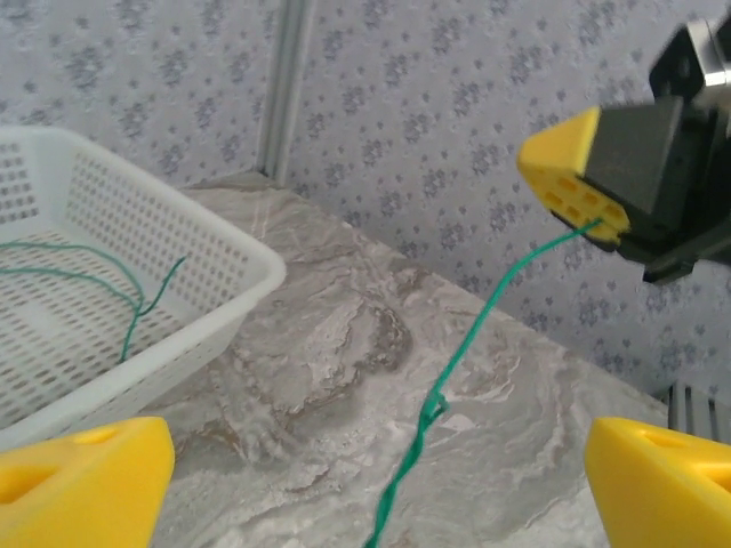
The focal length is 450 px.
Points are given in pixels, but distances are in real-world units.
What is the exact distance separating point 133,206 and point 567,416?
0.511m

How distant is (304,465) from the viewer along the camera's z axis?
360 mm

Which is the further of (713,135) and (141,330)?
(141,330)

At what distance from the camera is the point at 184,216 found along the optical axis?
0.429 meters

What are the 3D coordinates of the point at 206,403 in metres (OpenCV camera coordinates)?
(-0.141, 0.110, 0.381)

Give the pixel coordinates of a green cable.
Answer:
(475, 325)

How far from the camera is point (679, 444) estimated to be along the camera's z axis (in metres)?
0.076

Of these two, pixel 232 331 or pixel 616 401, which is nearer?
pixel 232 331

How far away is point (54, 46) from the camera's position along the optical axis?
0.457 m

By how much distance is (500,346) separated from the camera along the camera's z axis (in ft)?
1.830

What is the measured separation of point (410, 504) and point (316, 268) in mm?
316

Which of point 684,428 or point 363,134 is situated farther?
point 363,134

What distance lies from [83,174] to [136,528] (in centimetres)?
49.9

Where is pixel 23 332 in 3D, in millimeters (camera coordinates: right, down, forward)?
(-297, 50, 379)

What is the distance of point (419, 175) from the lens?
69.4 cm

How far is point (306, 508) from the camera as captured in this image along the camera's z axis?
0.332 meters

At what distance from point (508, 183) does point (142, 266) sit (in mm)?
477

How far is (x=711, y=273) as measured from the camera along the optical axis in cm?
53.8
